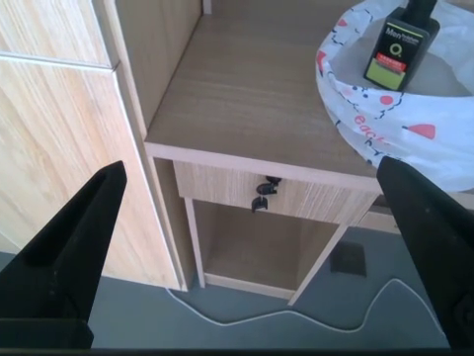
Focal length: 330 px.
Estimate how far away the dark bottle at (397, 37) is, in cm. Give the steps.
Actual size: about 6.3 cm
Edge pixels: (382, 29), (424, 52)
Size in the image = sqrt((424 - 382)^2 + (52 - 29)^2) = 48 px
Distance = focal length * actual size / size in the image = 330 * 6.3 / 48 = 43.3 cm
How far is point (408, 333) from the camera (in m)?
0.976
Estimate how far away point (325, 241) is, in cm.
66.0
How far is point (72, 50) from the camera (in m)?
0.330
